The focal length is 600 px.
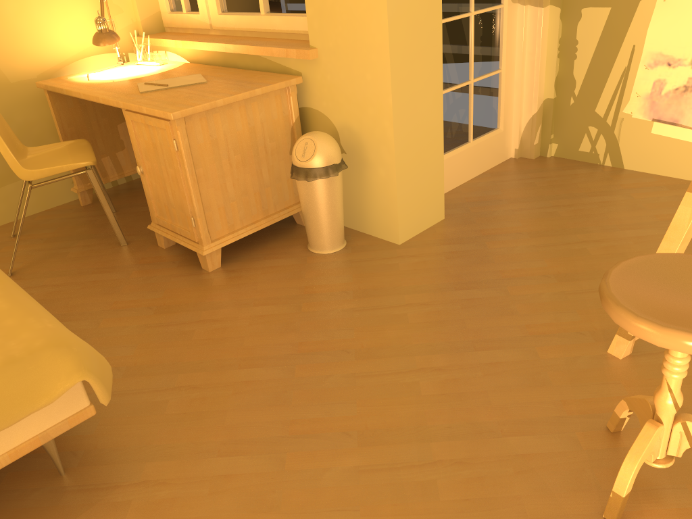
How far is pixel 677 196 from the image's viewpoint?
291cm

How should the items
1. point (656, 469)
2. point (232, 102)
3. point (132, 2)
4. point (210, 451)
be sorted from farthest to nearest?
1. point (132, 2)
2. point (232, 102)
3. point (210, 451)
4. point (656, 469)

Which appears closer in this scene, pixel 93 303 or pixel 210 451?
pixel 210 451

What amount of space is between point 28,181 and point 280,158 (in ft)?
3.88

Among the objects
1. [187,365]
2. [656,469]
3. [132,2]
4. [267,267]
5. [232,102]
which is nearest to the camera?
[656,469]

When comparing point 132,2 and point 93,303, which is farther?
point 132,2

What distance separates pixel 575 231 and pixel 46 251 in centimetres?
256

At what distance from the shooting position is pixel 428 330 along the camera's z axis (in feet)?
6.97

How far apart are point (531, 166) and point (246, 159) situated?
5.57 feet

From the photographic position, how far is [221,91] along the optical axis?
2554 mm

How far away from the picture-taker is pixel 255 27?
303 centimetres

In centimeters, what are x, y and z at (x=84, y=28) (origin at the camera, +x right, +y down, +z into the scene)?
(-148, -131, 339)

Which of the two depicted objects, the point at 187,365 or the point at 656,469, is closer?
the point at 656,469

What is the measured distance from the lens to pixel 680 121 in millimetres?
1564

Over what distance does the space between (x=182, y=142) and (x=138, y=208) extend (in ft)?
3.85

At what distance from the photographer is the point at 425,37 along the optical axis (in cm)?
246

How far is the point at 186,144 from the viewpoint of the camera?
2400mm

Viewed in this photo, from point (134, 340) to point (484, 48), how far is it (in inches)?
88.2

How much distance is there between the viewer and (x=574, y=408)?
1.73 meters

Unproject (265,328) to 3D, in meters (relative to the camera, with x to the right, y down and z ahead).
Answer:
(-0.30, 0.26, 2.23)

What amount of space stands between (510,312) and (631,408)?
2.31 feet

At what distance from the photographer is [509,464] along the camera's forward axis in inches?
61.8

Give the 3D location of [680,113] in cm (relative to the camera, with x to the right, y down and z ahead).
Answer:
(87, -38, 156)
